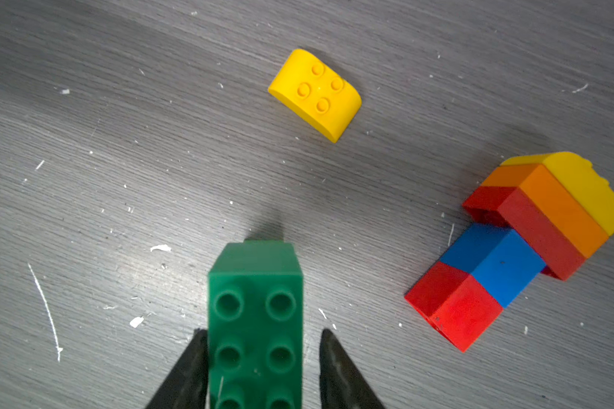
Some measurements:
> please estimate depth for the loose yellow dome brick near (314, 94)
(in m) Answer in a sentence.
The loose yellow dome brick near (314, 94) appears at a camera distance of 0.169 m.
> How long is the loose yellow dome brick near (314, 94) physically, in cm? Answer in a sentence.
The overall length of the loose yellow dome brick near (314, 94) works out to 5.8 cm.
